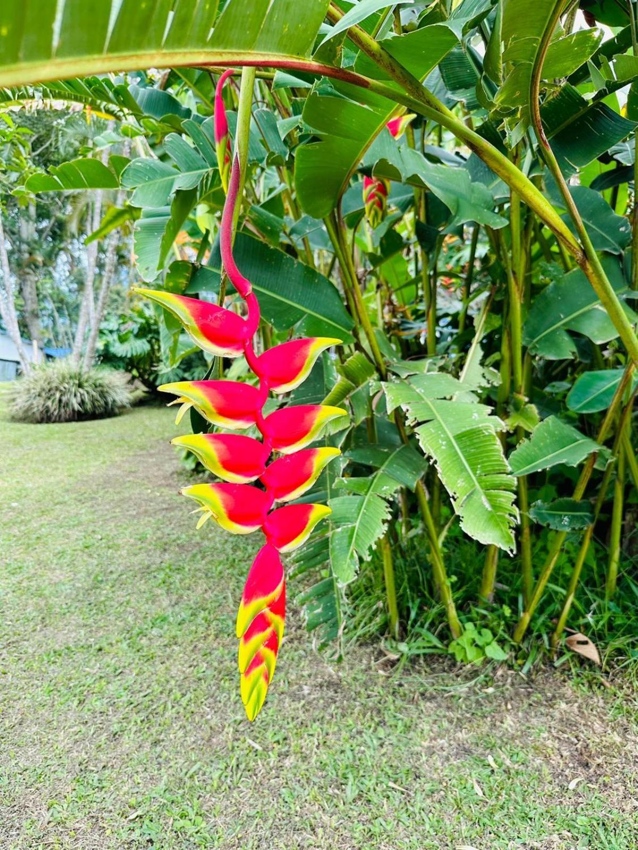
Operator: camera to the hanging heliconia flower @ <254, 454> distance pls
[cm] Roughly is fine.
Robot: Somewhere near 61 centimeters.
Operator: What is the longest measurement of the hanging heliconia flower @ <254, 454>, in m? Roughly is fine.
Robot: That's around 0.64 meters.
